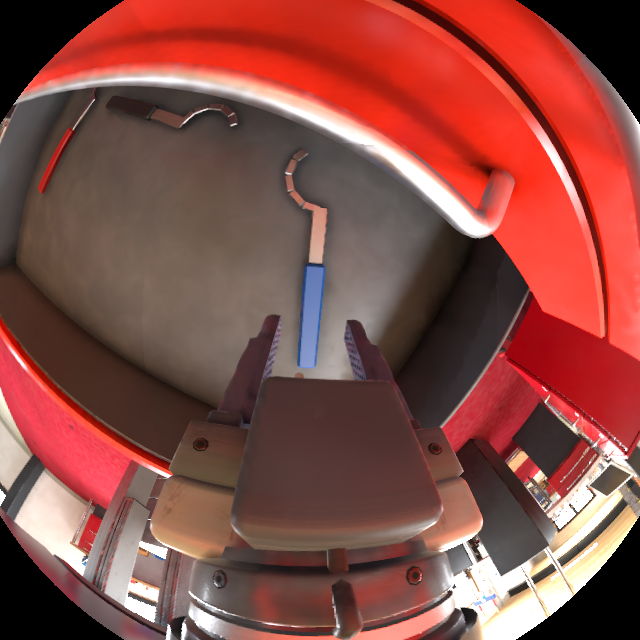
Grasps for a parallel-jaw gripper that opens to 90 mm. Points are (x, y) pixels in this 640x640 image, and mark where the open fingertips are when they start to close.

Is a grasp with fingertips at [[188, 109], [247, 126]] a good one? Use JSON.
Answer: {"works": true}

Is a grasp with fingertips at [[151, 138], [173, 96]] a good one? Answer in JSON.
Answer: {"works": true}

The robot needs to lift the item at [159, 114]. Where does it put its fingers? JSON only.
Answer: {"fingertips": [[148, 129], [166, 101]]}

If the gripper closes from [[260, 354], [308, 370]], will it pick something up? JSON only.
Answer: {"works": false, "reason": "slips"}

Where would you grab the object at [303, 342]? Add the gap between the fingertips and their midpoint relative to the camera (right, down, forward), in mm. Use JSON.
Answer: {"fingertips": [[293, 261], [333, 259]], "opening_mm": 42, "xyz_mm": [-7, -62, 230]}

